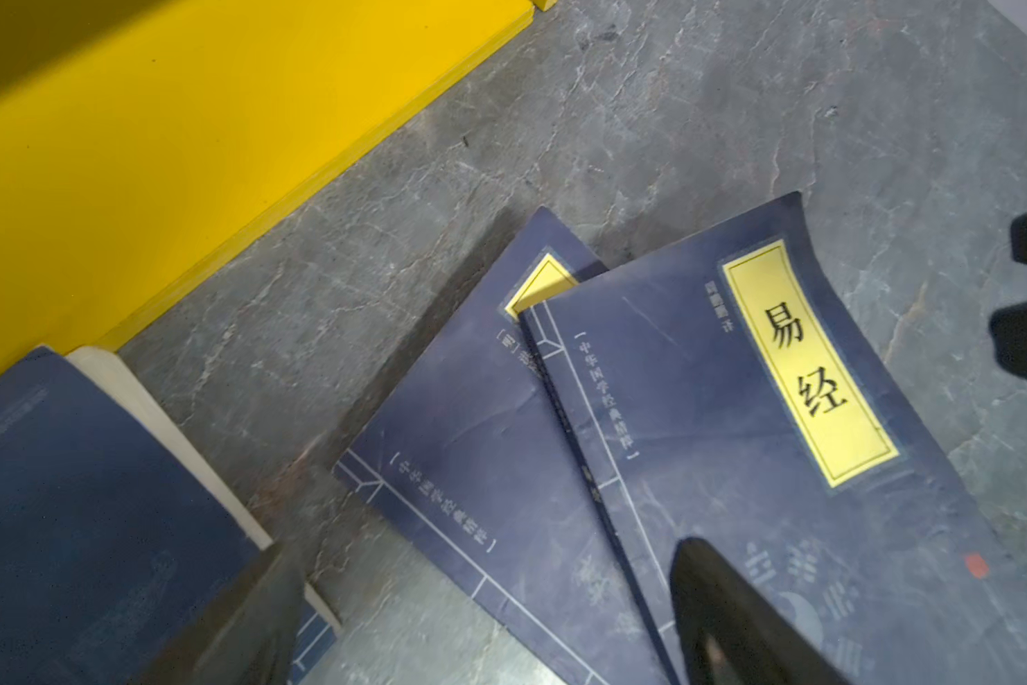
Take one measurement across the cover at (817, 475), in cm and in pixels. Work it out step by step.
Physical span ≈ 12.6 cm
Edges: (638, 583), (916, 416)
Apparent span = √((916 − 638)² + (583 − 416)²) = 324 px
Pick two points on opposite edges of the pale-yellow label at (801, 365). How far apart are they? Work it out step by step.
Physical span ≈ 2.8 cm
Edges: (774, 380), (834, 348)
Apparent span = √((834 − 774)² + (380 − 348)²) = 68 px
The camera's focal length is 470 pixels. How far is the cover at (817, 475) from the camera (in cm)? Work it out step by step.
Depth = focal length × physical span / apparent span = 470 × 12.6 / 324 = 18.3 cm
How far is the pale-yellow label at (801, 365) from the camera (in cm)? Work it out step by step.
Depth = focal length × physical span / apparent span = 470 × 2.8 / 68 = 19.4 cm
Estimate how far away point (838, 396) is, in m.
0.183
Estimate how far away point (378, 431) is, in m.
0.177
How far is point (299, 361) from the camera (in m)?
0.193
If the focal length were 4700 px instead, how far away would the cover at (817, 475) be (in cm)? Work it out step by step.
Depth = focal length × physical span / apparent span = 4700 × 12.6 / 324 = 182.8 cm
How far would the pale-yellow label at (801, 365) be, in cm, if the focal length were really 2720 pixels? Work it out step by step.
Depth = focal length × physical span / apparent span = 2720 × 2.8 / 68 = 112.0 cm
